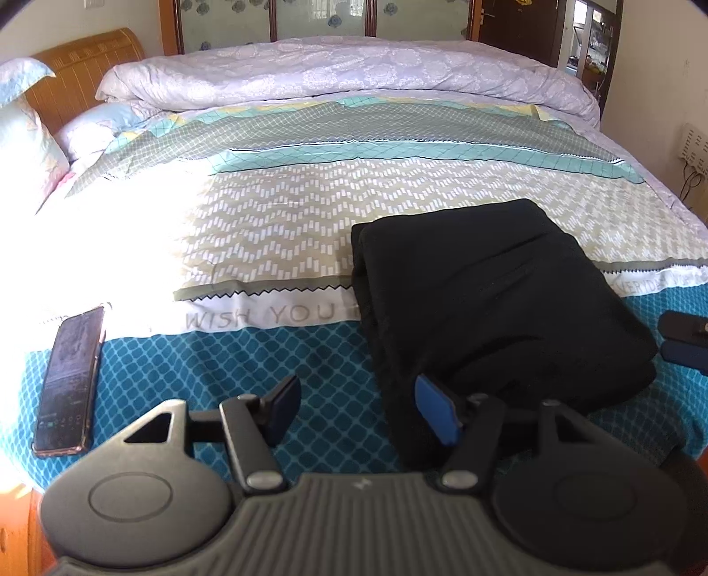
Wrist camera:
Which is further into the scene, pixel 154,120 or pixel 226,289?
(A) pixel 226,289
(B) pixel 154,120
(B) pixel 154,120
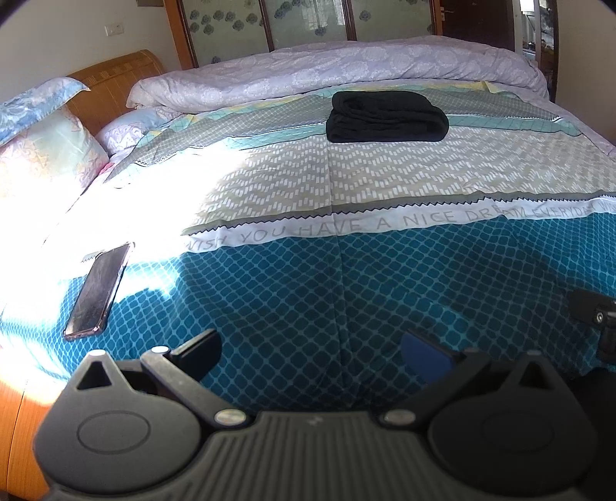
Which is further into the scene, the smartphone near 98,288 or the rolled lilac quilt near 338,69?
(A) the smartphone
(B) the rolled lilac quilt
(B) the rolled lilac quilt
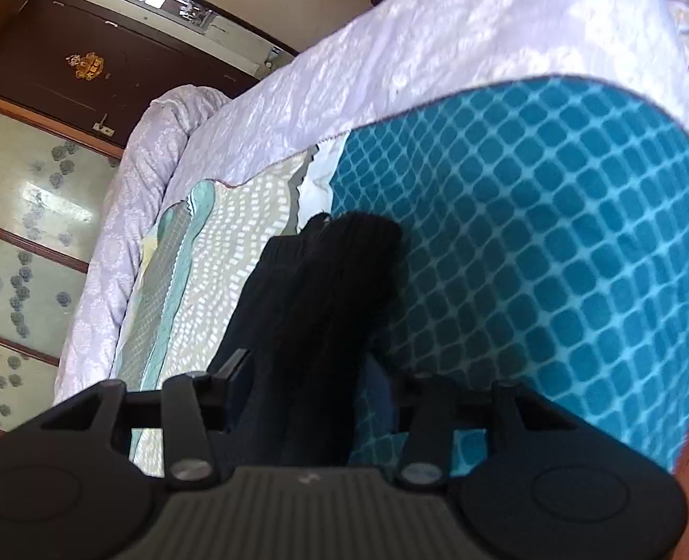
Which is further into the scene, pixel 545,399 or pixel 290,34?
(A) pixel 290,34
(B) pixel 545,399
(A) pixel 290,34
